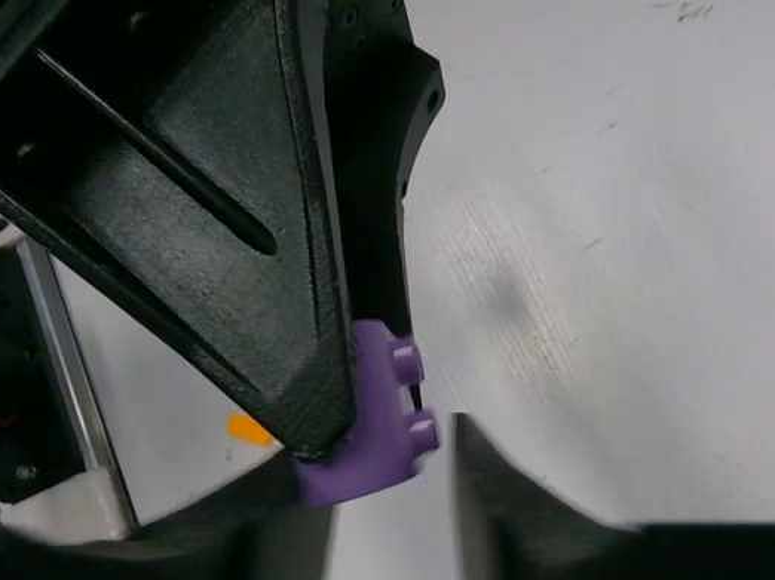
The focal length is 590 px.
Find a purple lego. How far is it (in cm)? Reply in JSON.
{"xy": [389, 438], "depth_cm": 11.0}
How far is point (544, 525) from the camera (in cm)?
7.8
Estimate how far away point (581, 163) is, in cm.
41.1
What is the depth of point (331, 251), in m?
0.100
